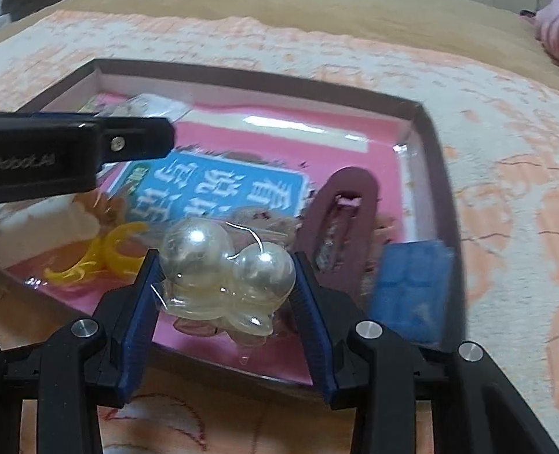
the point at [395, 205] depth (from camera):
0.228 m
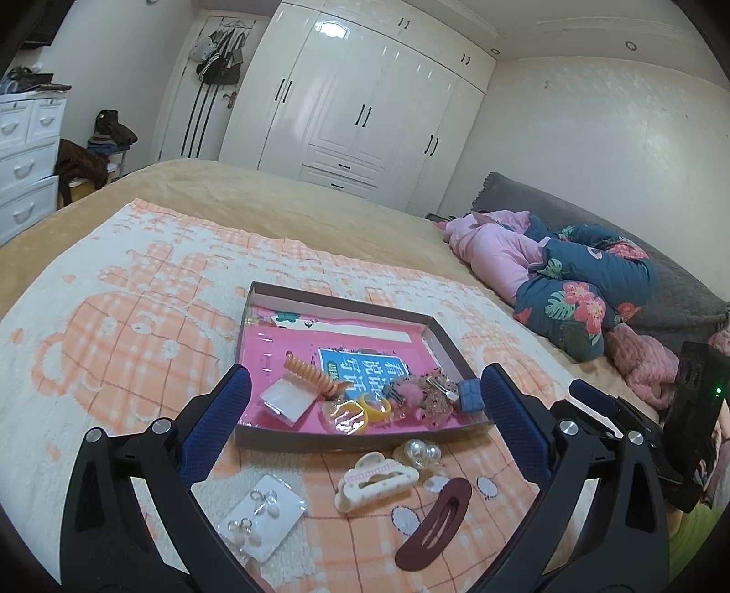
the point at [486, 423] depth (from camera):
0.282 m
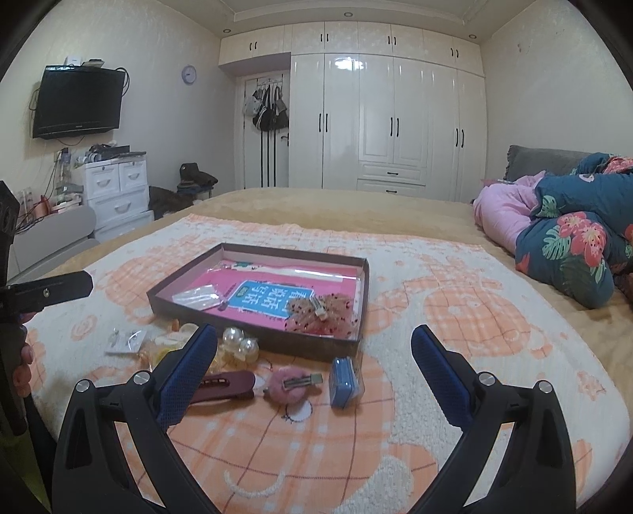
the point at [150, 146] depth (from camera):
1.674 m
